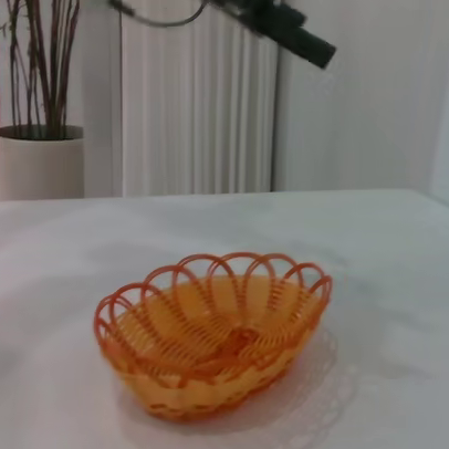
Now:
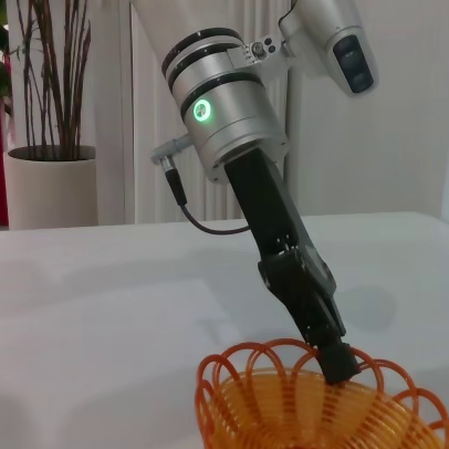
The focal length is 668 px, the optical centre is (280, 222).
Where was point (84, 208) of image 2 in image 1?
[71, 187]
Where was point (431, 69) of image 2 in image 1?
[421, 48]
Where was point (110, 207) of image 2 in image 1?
[96, 187]
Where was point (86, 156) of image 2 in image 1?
[73, 136]
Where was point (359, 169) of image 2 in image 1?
[348, 149]
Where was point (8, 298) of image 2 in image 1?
[3, 265]
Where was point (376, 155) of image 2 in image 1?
[365, 135]
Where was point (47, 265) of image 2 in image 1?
[40, 235]
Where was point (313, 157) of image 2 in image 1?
[302, 138]
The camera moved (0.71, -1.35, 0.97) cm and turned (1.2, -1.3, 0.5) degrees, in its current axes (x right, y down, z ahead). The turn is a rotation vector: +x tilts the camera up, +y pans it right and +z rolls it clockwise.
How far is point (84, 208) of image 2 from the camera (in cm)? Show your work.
Match in image 1: (71, 187)
Lens distortion: small
Corrected for the turn = (71, 187) rotated by (-1.2, 1.3, -0.5) degrees = (87, 203)
Shift in y = 203 − 208 = -5 px, too small to triangulate
Depth ≈ 201.5 cm
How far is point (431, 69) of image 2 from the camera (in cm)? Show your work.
Match in image 1: (421, 48)
Lens distortion: small
Corrected for the turn = (421, 48) rotated by (-1.2, 1.3, -0.5) degrees = (435, 61)
Shift in y = 61 − 69 = -8 px, too small to triangulate
Depth ≈ 92.2 cm
